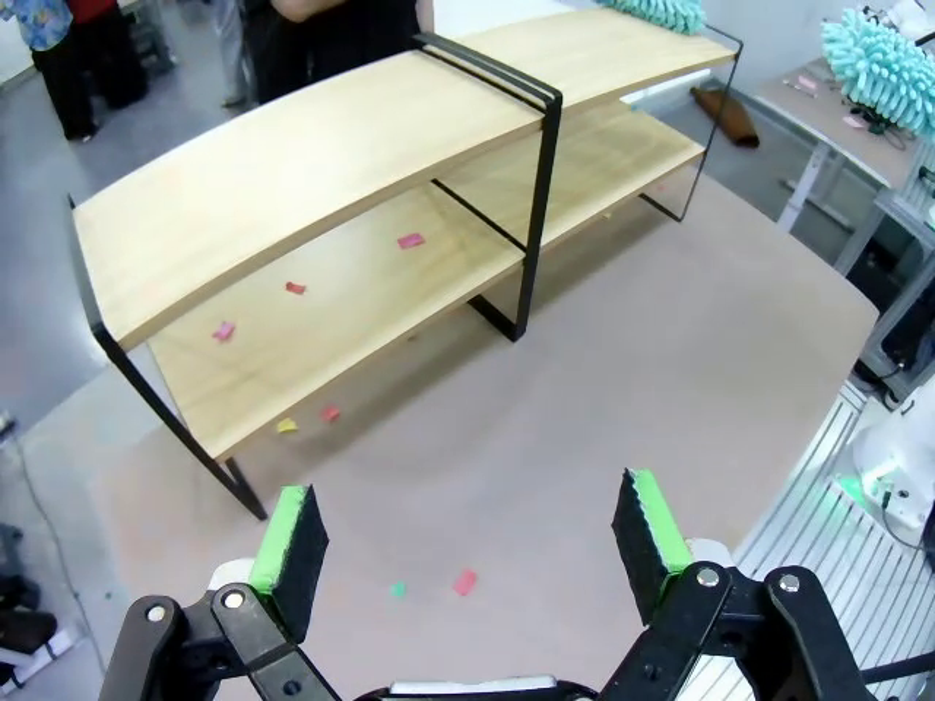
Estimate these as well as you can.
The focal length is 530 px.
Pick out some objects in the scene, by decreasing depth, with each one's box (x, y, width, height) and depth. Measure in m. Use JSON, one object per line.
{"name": "brown cloth", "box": [691, 88, 69, 61], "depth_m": 2.582}
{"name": "wooden shelf", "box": [441, 101, 263, 149], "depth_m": 0.710}
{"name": "pink paper scrap", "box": [397, 234, 28, 16], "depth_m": 0.596}
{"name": "pink paper scrap", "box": [453, 570, 25, 26], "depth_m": 0.538}
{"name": "wooden shelf", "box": [150, 185, 373, 272], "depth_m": 0.497}
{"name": "wooden shelf", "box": [75, 10, 658, 338], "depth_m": 0.358}

